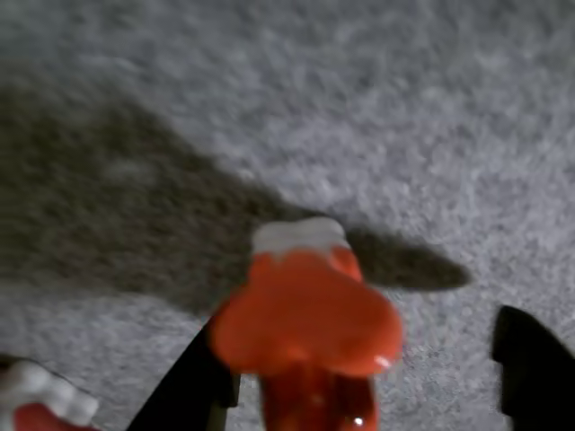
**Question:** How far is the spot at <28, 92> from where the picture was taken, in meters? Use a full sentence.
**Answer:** The spot at <28, 92> lies at roughly 0.070 m from the camera.

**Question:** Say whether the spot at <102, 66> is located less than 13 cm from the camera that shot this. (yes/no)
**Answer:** yes

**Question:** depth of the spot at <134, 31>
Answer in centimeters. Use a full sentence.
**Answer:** The z-distance from the camera to the spot at <134, 31> is 6.5 cm.

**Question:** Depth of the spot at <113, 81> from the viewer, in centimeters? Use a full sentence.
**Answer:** The distance from the camera to the spot at <113, 81> is 7.0 cm.

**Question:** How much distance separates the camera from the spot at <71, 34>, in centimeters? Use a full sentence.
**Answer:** The spot at <71, 34> is at a depth of 6.4 cm.

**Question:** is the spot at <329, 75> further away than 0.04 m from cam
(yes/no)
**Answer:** yes

